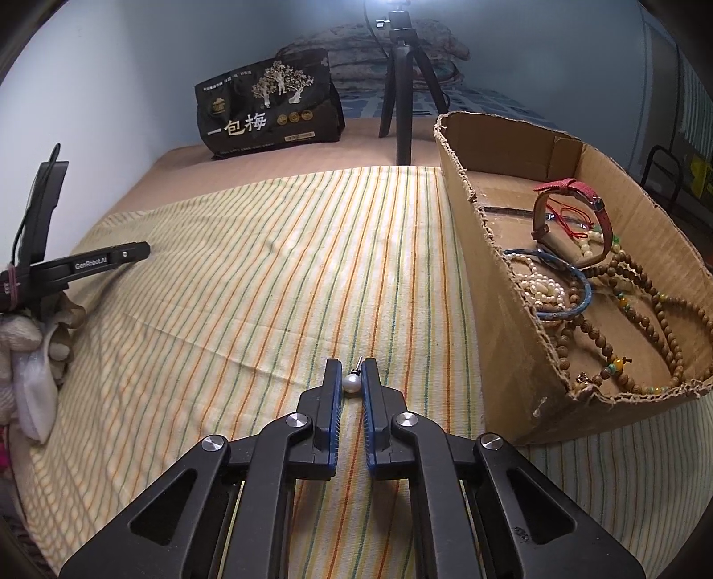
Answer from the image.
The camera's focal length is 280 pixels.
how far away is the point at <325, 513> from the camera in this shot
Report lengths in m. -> Somewhere near 0.082 meters.
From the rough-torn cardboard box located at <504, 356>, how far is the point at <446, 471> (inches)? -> Around 1.6 inches.
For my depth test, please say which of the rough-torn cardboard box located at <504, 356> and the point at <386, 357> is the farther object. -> the point at <386, 357>
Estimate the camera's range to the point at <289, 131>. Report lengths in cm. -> Its depth is about 34.6 centimeters.
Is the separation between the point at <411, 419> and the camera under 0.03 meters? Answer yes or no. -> No.
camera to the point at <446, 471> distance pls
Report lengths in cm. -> 5.4 centimeters or so.
